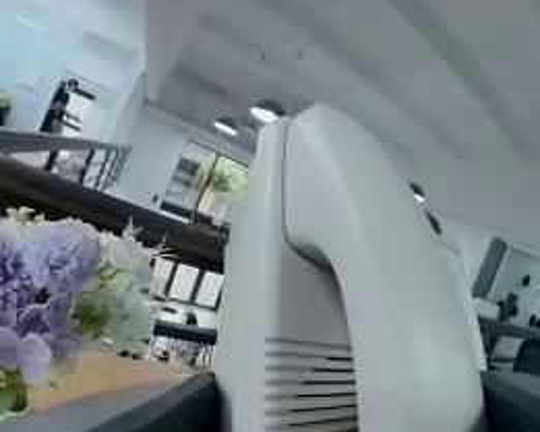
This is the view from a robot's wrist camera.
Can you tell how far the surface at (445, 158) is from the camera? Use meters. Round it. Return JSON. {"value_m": 5.1}
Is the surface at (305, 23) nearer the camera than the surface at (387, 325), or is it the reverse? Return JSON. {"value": "surface at (387, 325)"}
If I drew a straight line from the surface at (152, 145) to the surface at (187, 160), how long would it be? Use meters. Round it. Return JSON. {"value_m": 0.8}
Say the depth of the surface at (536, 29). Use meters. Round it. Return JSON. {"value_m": 2.0}
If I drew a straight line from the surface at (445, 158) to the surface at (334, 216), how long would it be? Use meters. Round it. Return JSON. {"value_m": 6.0}
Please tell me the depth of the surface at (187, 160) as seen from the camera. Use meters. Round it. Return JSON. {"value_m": 6.7}
